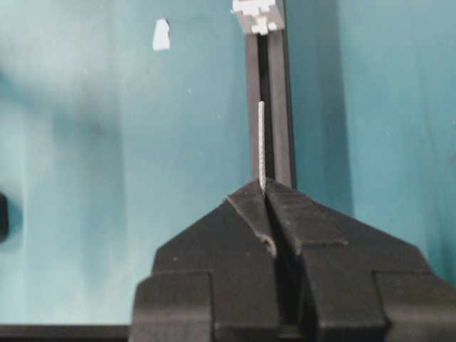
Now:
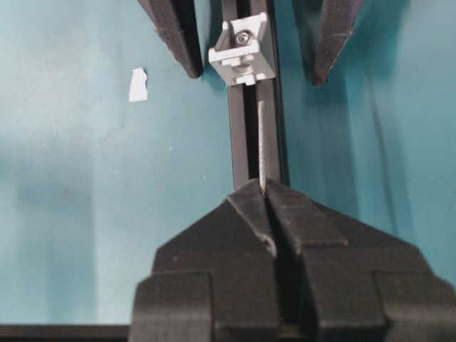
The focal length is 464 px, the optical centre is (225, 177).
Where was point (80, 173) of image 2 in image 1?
[109, 111]
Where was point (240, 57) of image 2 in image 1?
[259, 8]
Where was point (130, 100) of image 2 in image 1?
[154, 48]
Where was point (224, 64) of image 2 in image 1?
[245, 14]
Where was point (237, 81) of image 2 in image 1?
[253, 30]
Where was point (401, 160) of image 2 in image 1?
[389, 104]
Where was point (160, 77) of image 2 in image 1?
[182, 27]
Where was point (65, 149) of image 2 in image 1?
[95, 90]
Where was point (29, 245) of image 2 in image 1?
[64, 173]
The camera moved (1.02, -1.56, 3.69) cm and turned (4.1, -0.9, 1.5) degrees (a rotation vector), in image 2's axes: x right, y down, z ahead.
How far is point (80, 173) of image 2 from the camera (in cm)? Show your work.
In image 1: (109, 111)
Lens distortion: small
Without the rotation = (109, 111) rotated by (-4.1, 0.9, -1.5) degrees = (116, 148)
Shift in x = 116 - 80 = 36 px
Pixels from centre = 116 - 225 = -109 px
Depth = (focal length × move right - pixels from centre × move ahead) / shift = (464 × 1.02 - (-109) × 3.69) / 36 = (473.28 - (-402.21)) / 36 = 875.49 / 36 = 24.3 cm
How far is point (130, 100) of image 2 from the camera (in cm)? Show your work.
In image 1: (154, 48)
Lens distortion: small
Without the rotation = (154, 48) rotated by (-4.1, 0.9, -1.5) degrees = (160, 85)
Shift in x = 160 - 130 = 30 px
Pixels from centre = 160 - 225 = -65 px
Depth = (focal length × move right - pixels from centre × move ahead) / shift = (464 × 1.02 - (-65) × 3.69) / 30 = (473.28 - (-239.85)) / 30 = 713.13 / 30 = 23.8 cm
